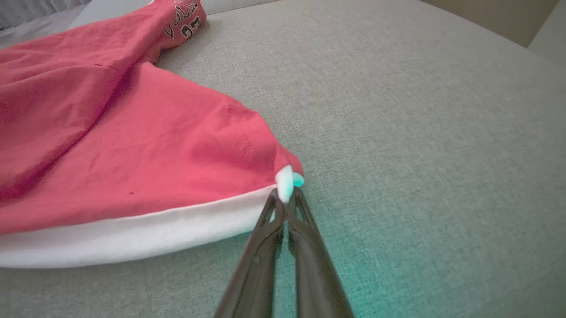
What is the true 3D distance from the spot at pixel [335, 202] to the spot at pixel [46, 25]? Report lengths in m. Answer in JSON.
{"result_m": 3.560}
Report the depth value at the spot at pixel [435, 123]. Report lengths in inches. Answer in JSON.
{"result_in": 6.0}
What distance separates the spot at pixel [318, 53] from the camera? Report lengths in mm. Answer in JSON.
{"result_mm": 211}
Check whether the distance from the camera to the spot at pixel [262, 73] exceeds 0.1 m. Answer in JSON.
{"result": true}
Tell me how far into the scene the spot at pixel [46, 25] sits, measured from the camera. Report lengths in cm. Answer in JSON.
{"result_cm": 209.0}
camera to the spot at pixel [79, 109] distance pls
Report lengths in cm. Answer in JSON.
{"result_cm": 16.4}
